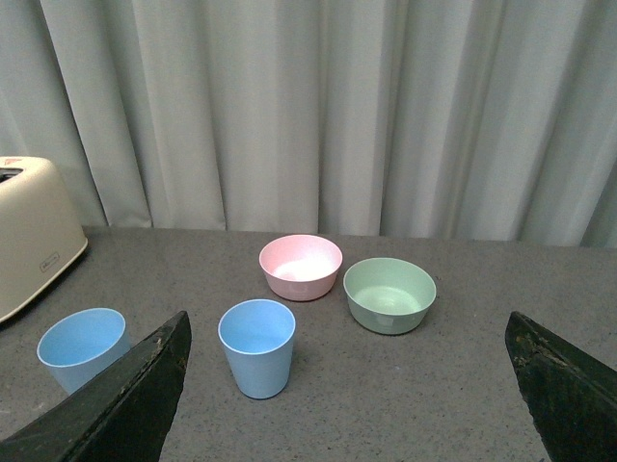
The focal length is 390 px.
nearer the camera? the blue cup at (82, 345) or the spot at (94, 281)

blue cup at (82, 345)

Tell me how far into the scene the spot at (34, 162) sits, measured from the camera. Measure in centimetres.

55.4

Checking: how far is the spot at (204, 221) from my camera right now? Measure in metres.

0.712

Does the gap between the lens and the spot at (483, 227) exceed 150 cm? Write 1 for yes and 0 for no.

0

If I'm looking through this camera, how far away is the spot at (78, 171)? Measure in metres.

0.660

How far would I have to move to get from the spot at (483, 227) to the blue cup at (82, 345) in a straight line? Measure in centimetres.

66.2

